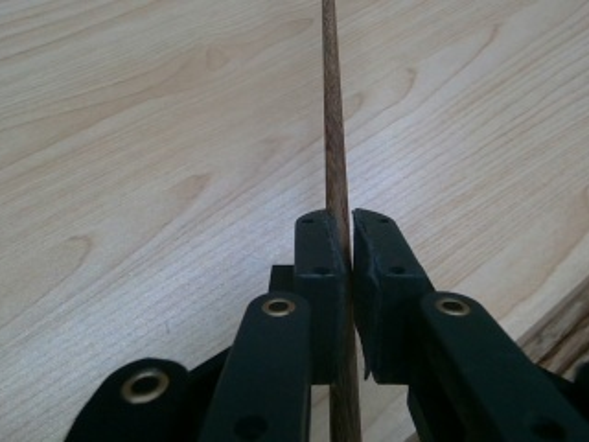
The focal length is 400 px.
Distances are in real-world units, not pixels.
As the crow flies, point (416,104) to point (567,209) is 8.0 cm.
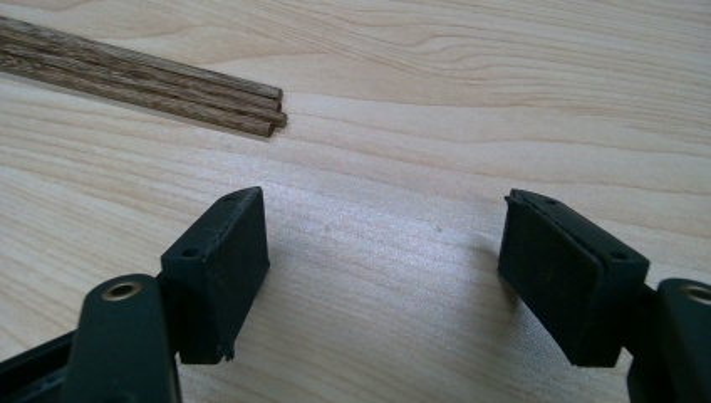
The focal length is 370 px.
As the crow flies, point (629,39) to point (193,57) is 17.8 cm.
